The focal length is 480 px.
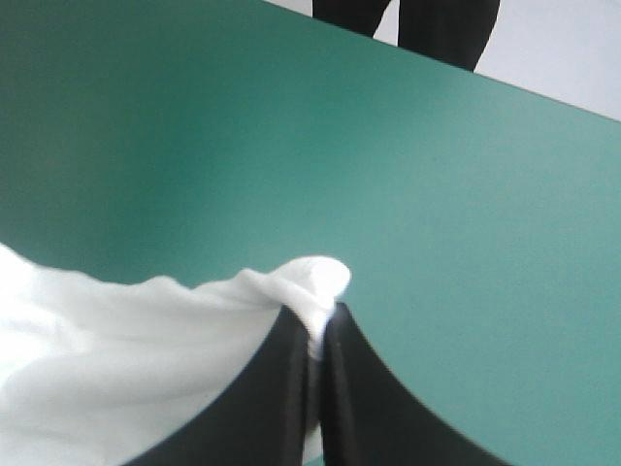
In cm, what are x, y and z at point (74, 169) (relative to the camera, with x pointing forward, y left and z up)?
(41.7, 20.3, 3.5)

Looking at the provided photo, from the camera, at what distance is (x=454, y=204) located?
453 mm

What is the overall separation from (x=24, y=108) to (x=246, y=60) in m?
0.22

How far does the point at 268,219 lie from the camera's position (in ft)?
1.37

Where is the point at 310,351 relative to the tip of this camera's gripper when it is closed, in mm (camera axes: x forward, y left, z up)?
(-20, 1, 2)

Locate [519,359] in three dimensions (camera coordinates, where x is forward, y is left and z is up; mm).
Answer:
(384, -167, -119)

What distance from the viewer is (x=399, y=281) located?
405 millimetres

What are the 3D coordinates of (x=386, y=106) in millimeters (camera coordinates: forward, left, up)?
(505, -81, 109)

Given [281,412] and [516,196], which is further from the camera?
[516,196]

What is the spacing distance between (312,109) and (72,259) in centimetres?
26.1

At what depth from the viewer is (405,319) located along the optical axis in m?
0.39

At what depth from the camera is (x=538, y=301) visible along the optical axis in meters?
0.41

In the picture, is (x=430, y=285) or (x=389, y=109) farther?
(x=389, y=109)

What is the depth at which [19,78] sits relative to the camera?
18.03 inches

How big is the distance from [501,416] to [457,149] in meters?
0.25

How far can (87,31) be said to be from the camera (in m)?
0.50

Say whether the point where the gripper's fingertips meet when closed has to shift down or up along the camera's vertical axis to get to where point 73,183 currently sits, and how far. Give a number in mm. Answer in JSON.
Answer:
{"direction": "up", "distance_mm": 55}

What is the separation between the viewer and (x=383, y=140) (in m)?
0.48

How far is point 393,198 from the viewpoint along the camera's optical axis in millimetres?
447

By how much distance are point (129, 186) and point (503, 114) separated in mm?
388

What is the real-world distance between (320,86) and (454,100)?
0.15m

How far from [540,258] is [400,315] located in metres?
0.15

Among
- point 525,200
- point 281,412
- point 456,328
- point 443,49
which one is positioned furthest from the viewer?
point 443,49

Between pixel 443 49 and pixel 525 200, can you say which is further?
pixel 443 49

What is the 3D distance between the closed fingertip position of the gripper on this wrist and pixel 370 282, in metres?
0.28

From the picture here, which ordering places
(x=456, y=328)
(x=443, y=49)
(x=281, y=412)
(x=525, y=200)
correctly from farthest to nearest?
(x=443, y=49)
(x=525, y=200)
(x=456, y=328)
(x=281, y=412)

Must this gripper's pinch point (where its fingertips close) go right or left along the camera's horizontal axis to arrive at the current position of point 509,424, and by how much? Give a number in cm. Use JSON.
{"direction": "right", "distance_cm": 14.7}
